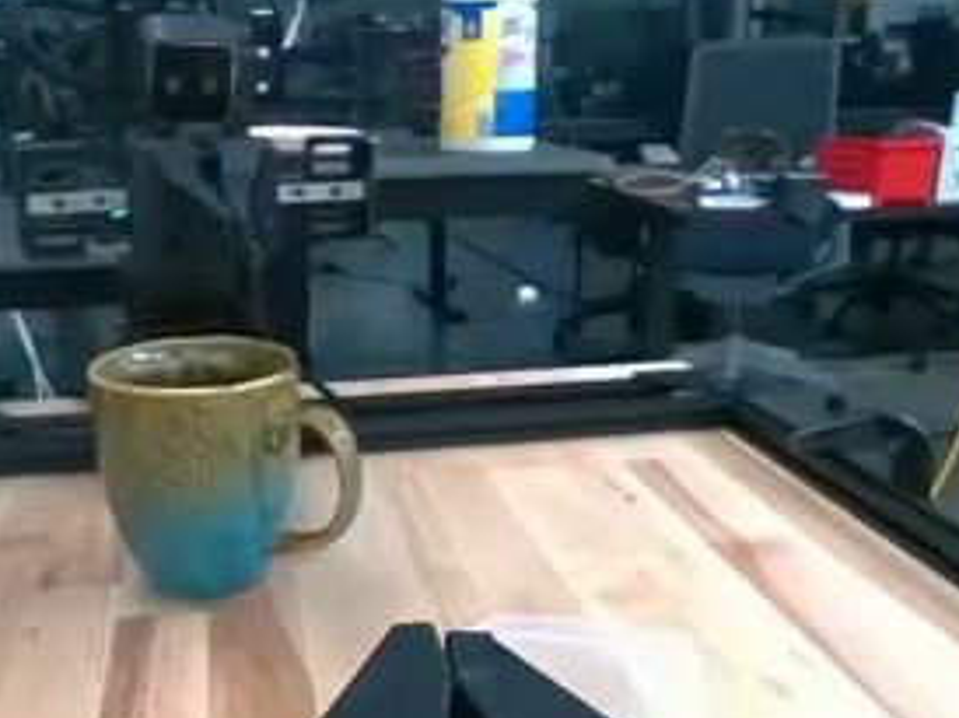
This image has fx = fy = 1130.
The brown-and-teal handled mug appears at a camera distance of five hundred six millimetres.
In reality, the brown-and-teal handled mug is one hundred sixteen millimetres wide.
